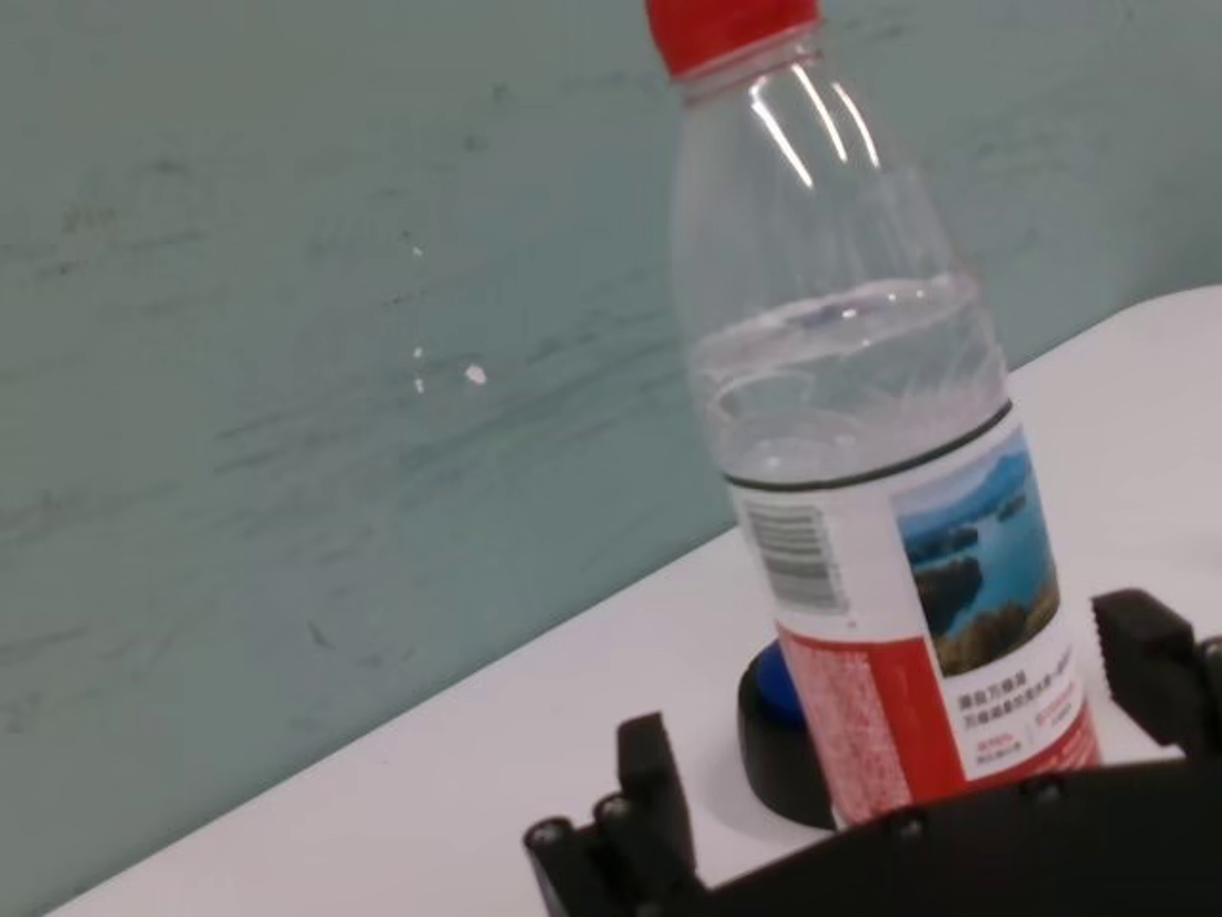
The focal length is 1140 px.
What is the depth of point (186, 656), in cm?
45.6
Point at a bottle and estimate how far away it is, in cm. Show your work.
Pixel: (846, 363)
Edge pixels: (704, 425), (1000, 348)
Apparent size = sqrt((1000 - 704)**2 + (425 - 348)**2) = 306 px
Actual size ~ 6.2 cm
Distance = focal length * actual size / apparent size = 1140 * 6.2 / 306 = 23.1 cm
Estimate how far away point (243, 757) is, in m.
0.471
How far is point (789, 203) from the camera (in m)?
0.224
